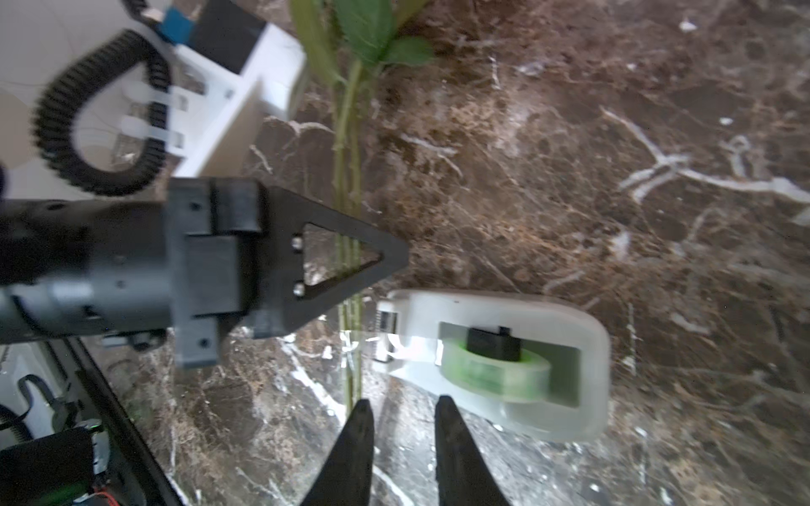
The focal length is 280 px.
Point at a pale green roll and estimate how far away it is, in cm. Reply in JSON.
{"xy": [510, 382], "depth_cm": 11.7}
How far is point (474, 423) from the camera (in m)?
0.174
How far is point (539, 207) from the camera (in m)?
0.177
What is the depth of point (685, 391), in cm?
14.0
